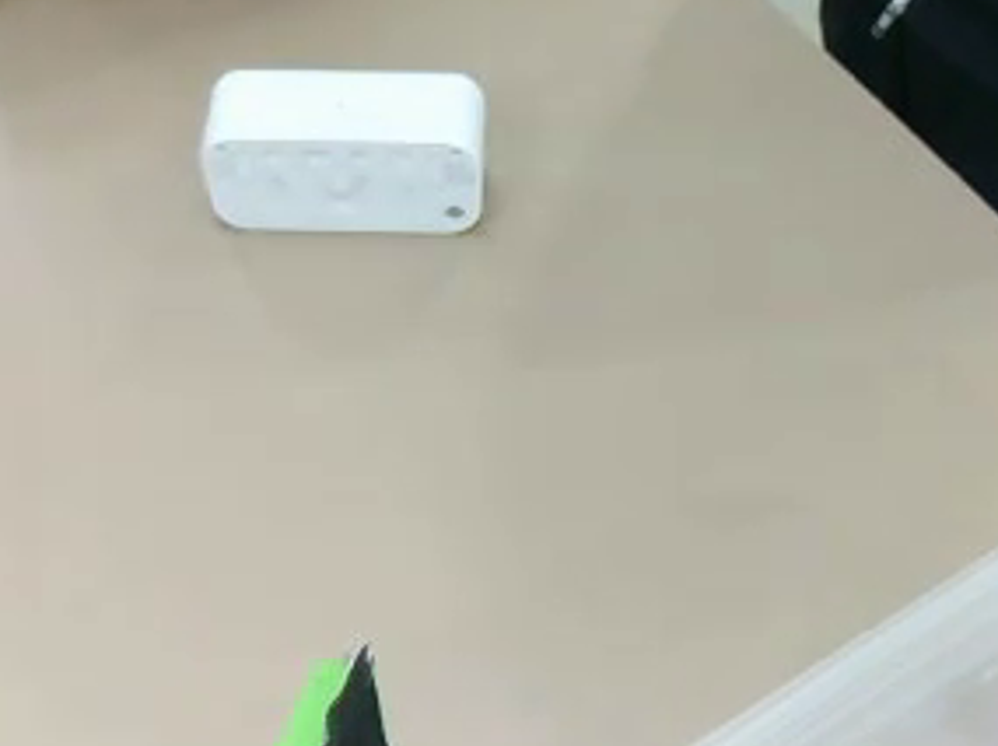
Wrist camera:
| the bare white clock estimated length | 0.137 m |
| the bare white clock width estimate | 0.080 m |
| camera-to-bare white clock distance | 0.579 m |
